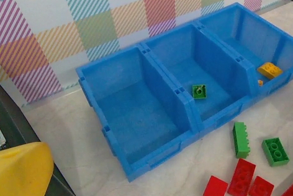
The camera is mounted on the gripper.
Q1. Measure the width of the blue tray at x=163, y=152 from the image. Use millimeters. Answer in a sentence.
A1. The blue tray at x=163, y=152 measures 248 millimeters across.

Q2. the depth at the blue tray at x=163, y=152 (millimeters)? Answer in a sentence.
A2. The blue tray at x=163, y=152 sits 443 millimeters from the camera.

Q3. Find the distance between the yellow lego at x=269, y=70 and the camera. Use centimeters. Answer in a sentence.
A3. In this image, the depth of the yellow lego at x=269, y=70 is roughly 61.4 centimeters.

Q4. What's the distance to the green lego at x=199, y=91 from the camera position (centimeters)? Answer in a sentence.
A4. Relative to the camera, the green lego at x=199, y=91 sits at a depth of 58.4 centimeters.

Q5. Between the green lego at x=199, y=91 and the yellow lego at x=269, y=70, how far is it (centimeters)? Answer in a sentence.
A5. A string stretched from the yellow lego at x=269, y=70 to the green lego at x=199, y=91 would measure 19.0 centimeters.

